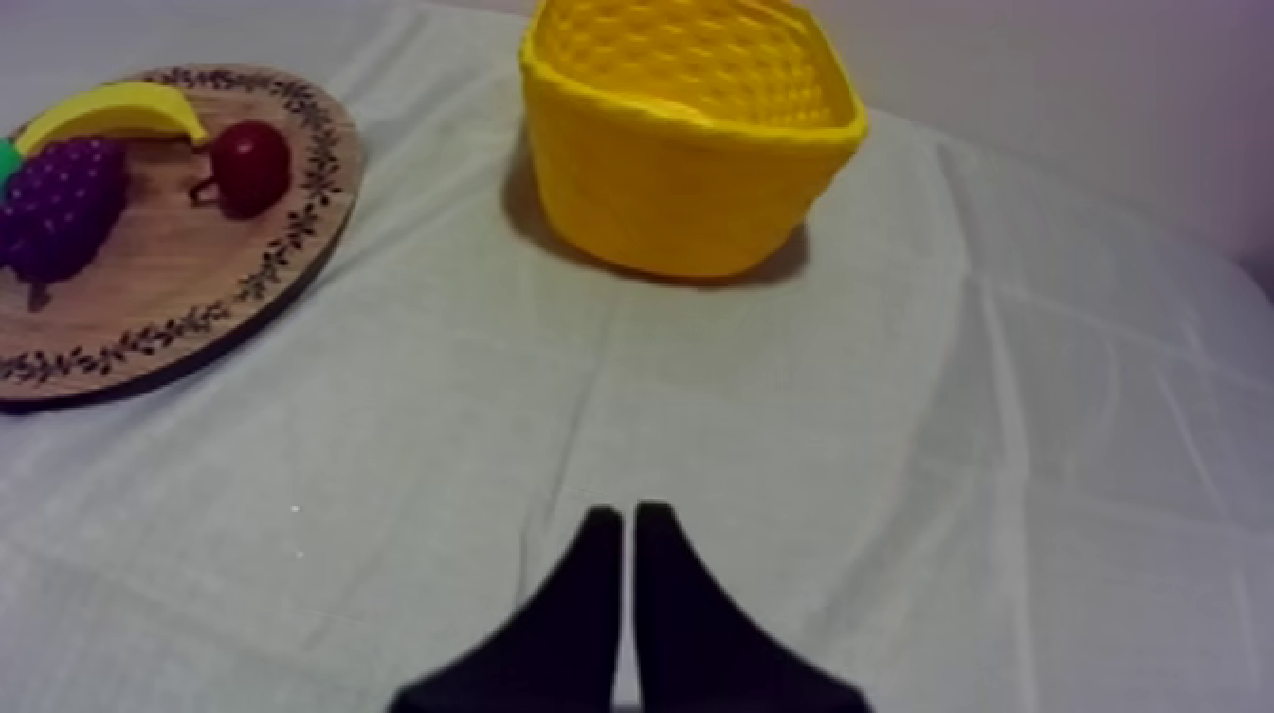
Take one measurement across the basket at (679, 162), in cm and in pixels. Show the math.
Physical span ≈ 16.1 cm
Edges: (529, 138), (863, 138)
Span in pixels = 863 - 529 = 334 px
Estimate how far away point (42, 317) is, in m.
0.28
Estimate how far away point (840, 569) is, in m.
0.30
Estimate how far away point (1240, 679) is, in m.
0.29
